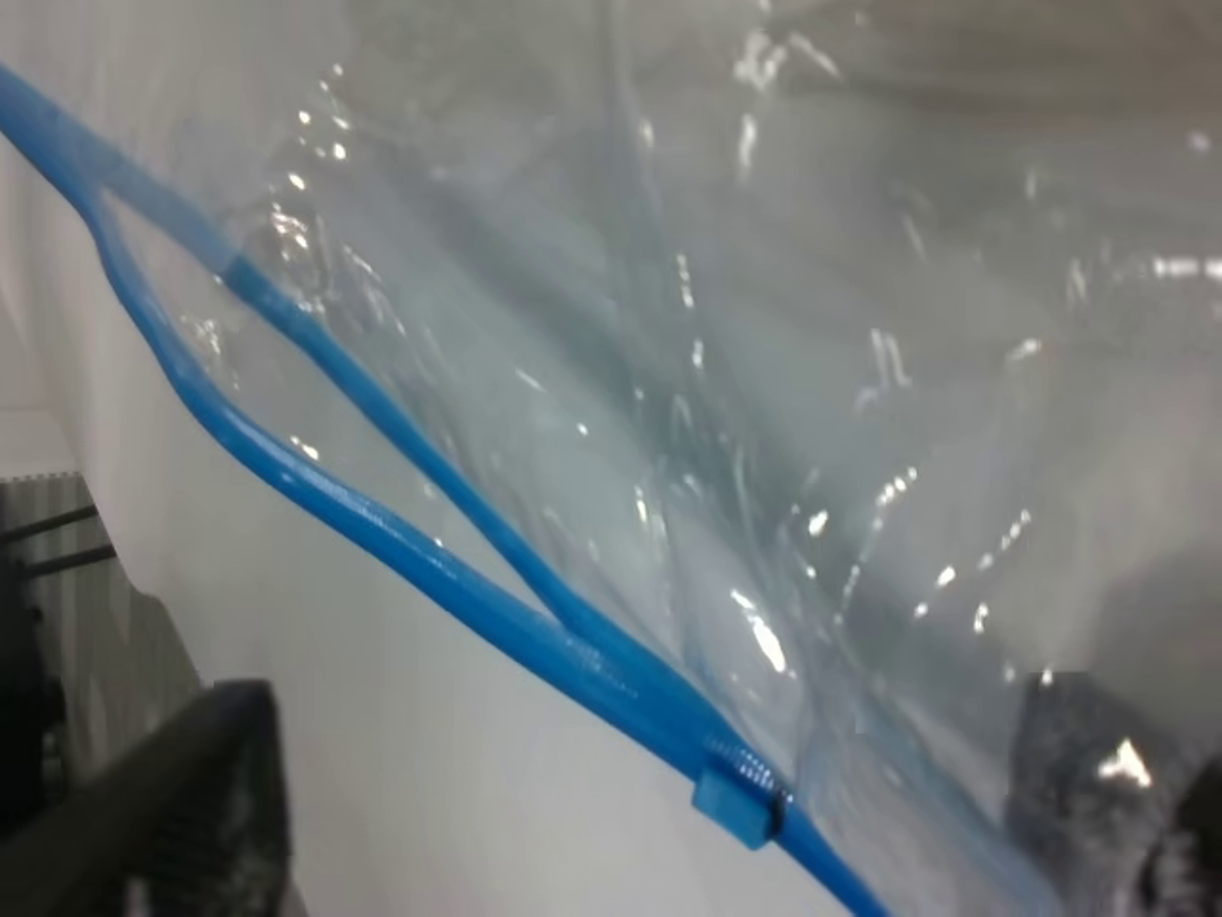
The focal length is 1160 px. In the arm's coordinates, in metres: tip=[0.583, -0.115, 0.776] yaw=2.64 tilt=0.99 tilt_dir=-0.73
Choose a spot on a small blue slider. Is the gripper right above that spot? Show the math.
Small blue slider: at (736, 805)
Going straight down, the gripper lands at: (935, 656)
Offset right in the picture ≈ -0.009 m
Offset up in the picture ≈ -0.017 m
Picture right, in the arm's axes = (cos(yaw), sin(yaw)) = (cos(2.64), sin(2.64)) = (-0.877, 0.481)
Picture up, in the arm's axes = (-sin(yaw), cos(yaw)) = (-0.481, -0.877)
Move = offset right · picture right + offset up · picture up = -0.009 · (-0.877, 0.481) + (-0.017) · (-0.481, -0.877) = (0.016, 0.011) m
Goal = tip + move = (0.583, -0.115) + (0.016, 0.011) = (0.599, -0.104) m
Distance to move = √(0.016² + 0.011²) = 0.019 m
Lined up (within 0.02 m)? 0.019 < 0.02, so yes
